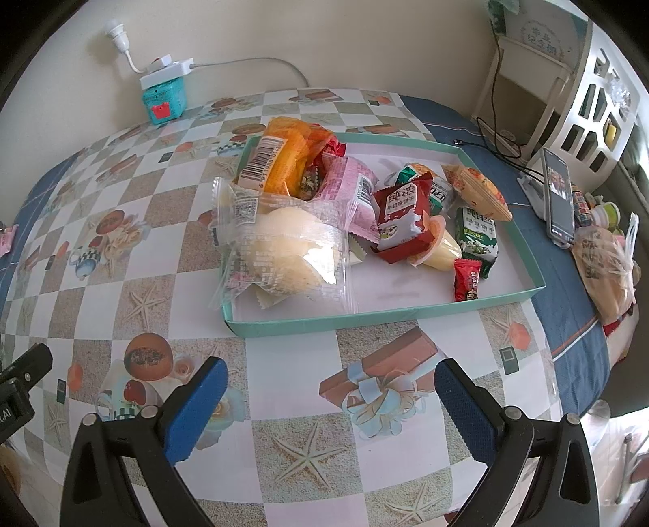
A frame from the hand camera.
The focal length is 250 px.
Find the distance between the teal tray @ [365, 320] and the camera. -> About 172 mm
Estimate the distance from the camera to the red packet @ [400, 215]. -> About 193 mm
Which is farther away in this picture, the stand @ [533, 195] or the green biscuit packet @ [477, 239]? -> The stand
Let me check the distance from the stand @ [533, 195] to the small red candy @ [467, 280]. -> About 313 mm
